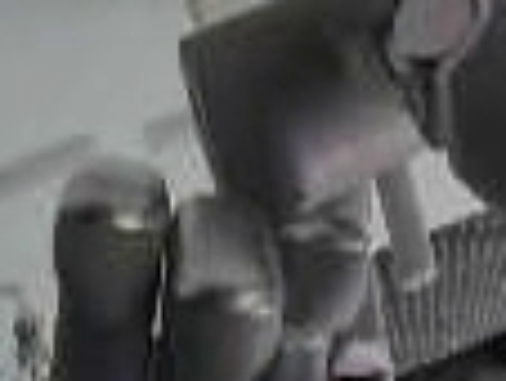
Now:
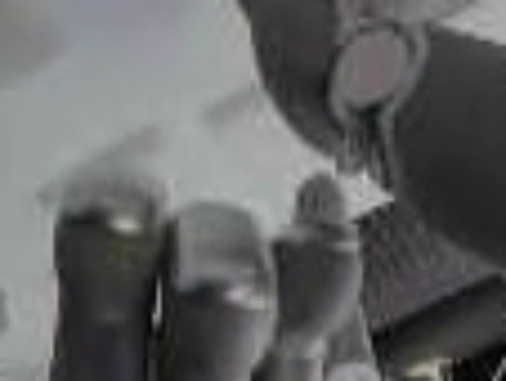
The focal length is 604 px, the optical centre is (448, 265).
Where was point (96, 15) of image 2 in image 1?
out of view
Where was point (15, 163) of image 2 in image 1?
out of view
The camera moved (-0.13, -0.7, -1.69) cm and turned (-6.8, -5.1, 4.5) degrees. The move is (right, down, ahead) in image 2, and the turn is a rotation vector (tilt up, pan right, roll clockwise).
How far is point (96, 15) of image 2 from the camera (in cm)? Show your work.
In image 1: out of view, so can't triangulate
Depth: about 13.1 cm
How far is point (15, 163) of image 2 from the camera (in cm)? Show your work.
In image 1: out of view, so can't triangulate
Depth: about 15.8 cm
